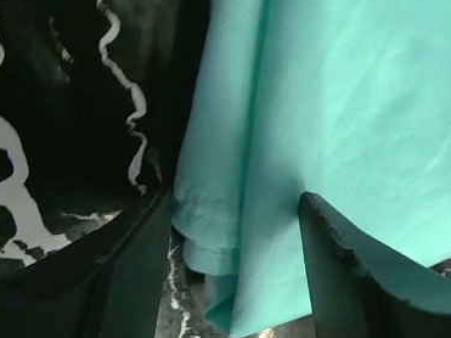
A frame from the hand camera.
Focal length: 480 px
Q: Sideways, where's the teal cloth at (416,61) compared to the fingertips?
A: Laterally, the teal cloth at (416,61) lies away from the gripper tips by 6.6 centimeters to the right.
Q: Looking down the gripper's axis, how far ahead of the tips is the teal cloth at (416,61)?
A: Along where the gripper points, the separation between its tips and the teal cloth at (416,61) is 5.5 centimeters.
